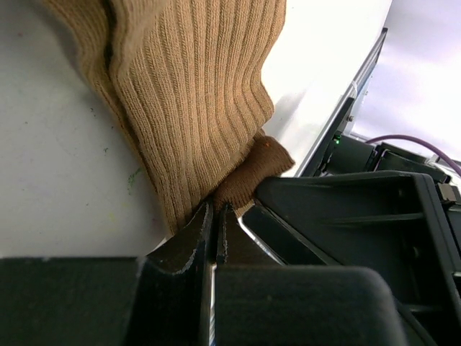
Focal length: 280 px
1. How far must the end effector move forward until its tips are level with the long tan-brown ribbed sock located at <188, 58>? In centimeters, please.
Approximately 0.6 cm.
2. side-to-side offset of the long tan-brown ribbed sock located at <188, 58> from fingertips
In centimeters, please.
Maybe 0.8 cm left.
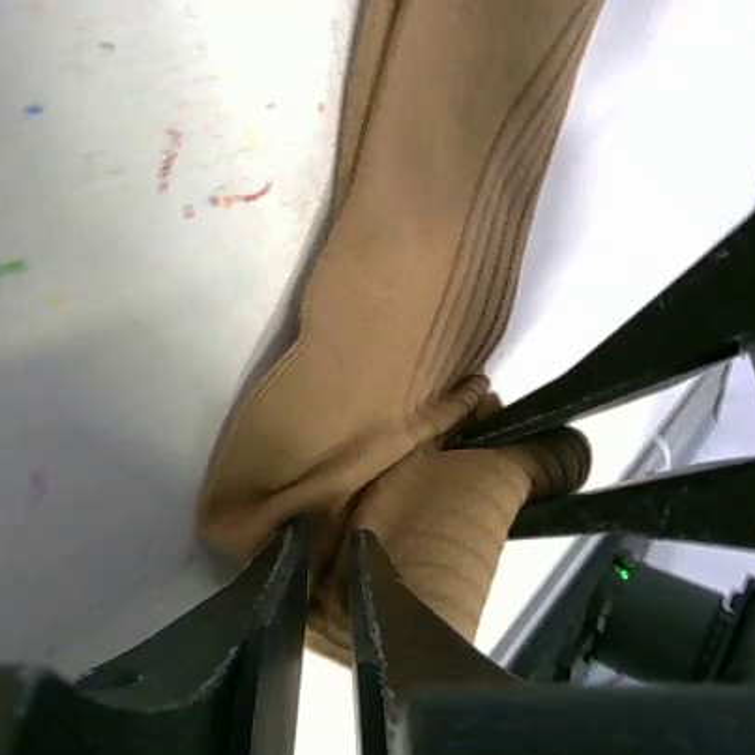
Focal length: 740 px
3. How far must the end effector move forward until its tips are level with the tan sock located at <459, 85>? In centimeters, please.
Approximately 7.4 cm.
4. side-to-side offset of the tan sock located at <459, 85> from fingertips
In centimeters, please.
Maybe 2.7 cm right.
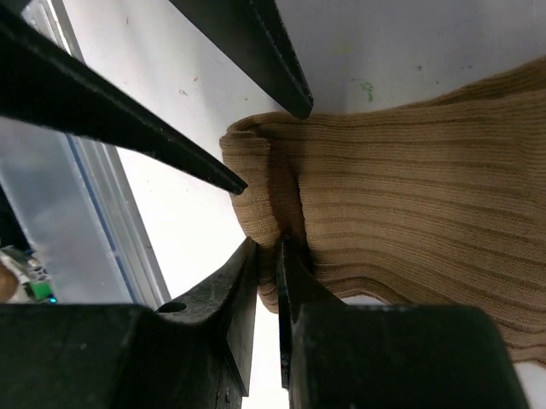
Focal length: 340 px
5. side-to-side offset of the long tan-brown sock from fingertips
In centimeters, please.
Maybe 4.9 cm right.
